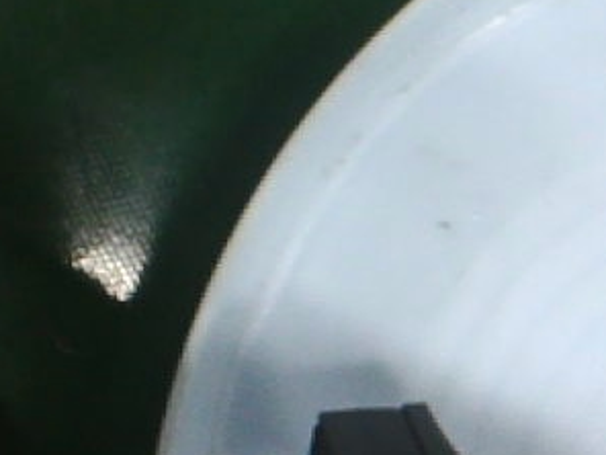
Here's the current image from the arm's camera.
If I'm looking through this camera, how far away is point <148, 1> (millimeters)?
~130 millimeters
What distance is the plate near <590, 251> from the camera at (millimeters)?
~160 millimeters
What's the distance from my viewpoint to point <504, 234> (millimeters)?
~155 millimeters
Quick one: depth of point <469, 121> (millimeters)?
~152 millimeters
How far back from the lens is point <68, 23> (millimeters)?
~127 millimeters
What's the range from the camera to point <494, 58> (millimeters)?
~153 millimeters
